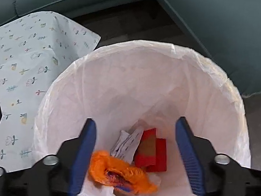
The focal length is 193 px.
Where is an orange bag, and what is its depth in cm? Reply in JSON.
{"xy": [119, 172], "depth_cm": 32.6}
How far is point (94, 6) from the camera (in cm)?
92.5
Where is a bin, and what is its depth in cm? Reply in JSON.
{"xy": [240, 102], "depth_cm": 20.5}
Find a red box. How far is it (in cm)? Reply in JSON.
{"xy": [152, 151], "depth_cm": 38.6}
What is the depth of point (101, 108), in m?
0.340
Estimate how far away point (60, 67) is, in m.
0.344
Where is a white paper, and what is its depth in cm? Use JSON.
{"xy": [127, 143], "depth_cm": 40.3}
